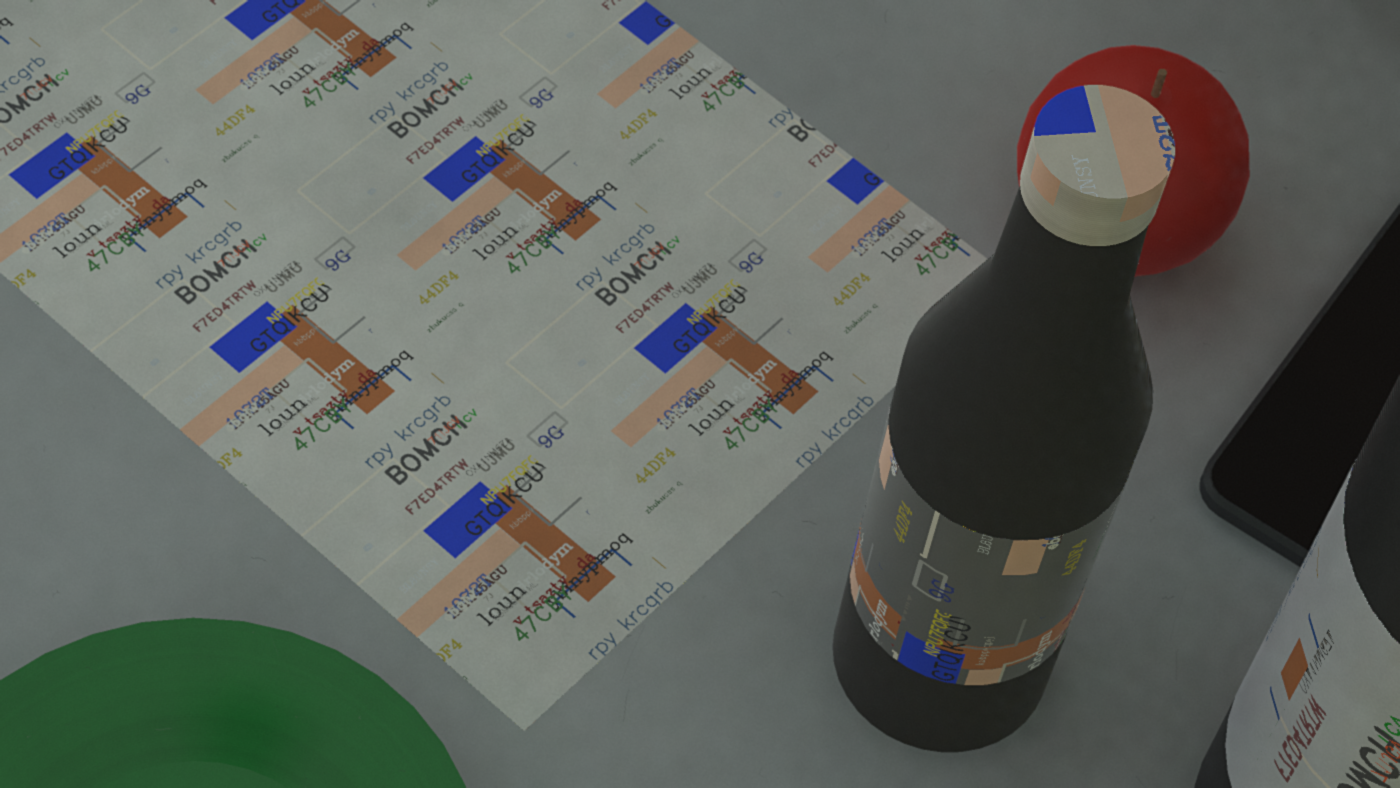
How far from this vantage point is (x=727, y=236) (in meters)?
0.888

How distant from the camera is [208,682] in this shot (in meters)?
0.779

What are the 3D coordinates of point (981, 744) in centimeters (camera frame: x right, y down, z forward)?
(7.6, 9.4, 80.0)

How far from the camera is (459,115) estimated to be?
90.4 cm

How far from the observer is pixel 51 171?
2.889 ft

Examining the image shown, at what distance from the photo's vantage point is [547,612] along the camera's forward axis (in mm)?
814

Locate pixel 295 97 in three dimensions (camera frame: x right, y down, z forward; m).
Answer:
(-0.123, -0.090, 0.903)

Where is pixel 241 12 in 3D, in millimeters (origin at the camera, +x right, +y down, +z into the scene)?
(-142, -118, 919)

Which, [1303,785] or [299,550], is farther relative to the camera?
[299,550]

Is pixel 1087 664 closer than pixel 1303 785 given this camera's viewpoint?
No

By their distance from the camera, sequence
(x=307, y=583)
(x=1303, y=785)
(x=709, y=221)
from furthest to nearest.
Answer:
1. (x=709, y=221)
2. (x=307, y=583)
3. (x=1303, y=785)

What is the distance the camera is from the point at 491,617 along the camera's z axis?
0.812m

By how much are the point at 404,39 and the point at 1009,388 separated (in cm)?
31.5

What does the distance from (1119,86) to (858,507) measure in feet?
0.467

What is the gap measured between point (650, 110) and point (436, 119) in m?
0.066

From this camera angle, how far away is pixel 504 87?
0.911 metres

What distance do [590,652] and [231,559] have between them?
102 mm

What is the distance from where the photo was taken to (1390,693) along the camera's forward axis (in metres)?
0.664

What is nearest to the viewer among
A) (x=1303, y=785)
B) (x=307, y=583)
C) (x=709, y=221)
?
(x=1303, y=785)

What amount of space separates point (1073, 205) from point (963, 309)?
62 millimetres

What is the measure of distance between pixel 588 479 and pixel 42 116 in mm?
205

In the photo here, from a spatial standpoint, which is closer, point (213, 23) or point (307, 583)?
point (307, 583)

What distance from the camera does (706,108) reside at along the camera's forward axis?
91.3 cm
